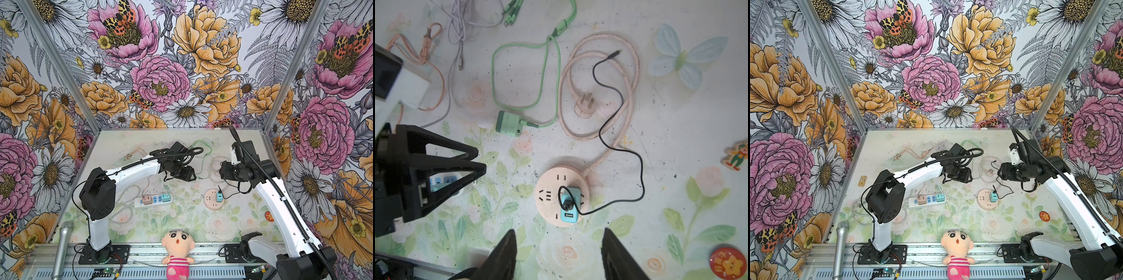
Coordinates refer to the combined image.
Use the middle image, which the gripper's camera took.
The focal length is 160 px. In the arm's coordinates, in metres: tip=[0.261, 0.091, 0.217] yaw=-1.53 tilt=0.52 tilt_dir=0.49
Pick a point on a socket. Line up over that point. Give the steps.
Socket: at (550, 204)
Spot straight below the gripper: (582, 178)
Error right in the image ≈ -0.058 m
Error up in the image ≈ -0.046 m
Image right, in the arm's axes = (cos(yaw), sin(yaw)) = (cos(-1.53), sin(-1.53)) = (0.041, -0.999)
Image up, in the arm's axes = (-sin(yaw), cos(yaw)) = (0.999, 0.041)
Move = error right × image right + error up × image up = -0.058 × (0.041, -0.999) + (-0.046) × (0.999, 0.041) = (-0.048, 0.056) m
Goal = tip + move = (0.261, 0.091) + (-0.048, 0.056) = (0.213, 0.147) m
Length of the move = √((-0.048)² + 0.056²) = 0.074 m
Lined up before moving (within 0.02 m)? 0.074 ≥ 0.02, so no
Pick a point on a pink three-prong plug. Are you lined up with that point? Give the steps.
Pink three-prong plug: at (585, 107)
Spot straight below the gripper: (582, 178)
Error right in the image ≈ 0.006 m
Error up in the image ≈ 0.114 m
Image right, in the arm's axes = (cos(yaw), sin(yaw)) = (cos(-1.53), sin(-1.53)) = (0.041, -0.999)
Image up, in the arm's axes = (-sin(yaw), cos(yaw)) = (0.999, 0.041)
Move = error right × image right + error up × image up = 0.006 × (0.041, -0.999) + 0.114 × (0.999, 0.041) = (0.114, -0.001) m
Goal = tip + move = (0.261, 0.091) + (0.114, -0.001) = (0.375, 0.090) m
Length of the move = √(0.114² + (-0.001)²) = 0.114 m
Lined up (within 0.02 m)? 0.114 ≥ 0.02, so no
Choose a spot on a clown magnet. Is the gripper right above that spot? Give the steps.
Clown magnet: at (742, 154)
Spot straight below the gripper: (582, 178)
Error right in the image ≈ 0.241 m
Error up in the image ≈ 0.039 m
Image right, in the arm's axes = (cos(yaw), sin(yaw)) = (cos(-1.53), sin(-1.53)) = (0.041, -0.999)
Image up, in the arm's axes = (-sin(yaw), cos(yaw)) = (0.999, 0.041)
Move = error right × image right + error up × image up = 0.241 × (0.041, -0.999) + 0.039 × (0.999, 0.041) = (0.049, -0.239) m
Goal = tip + move = (0.261, 0.091) + (0.049, -0.239) = (0.310, -0.148) m
Length of the move = √(0.049² + (-0.239)²) = 0.244 m
Lined up (within 0.02 m)? 0.244 ≥ 0.02, so no
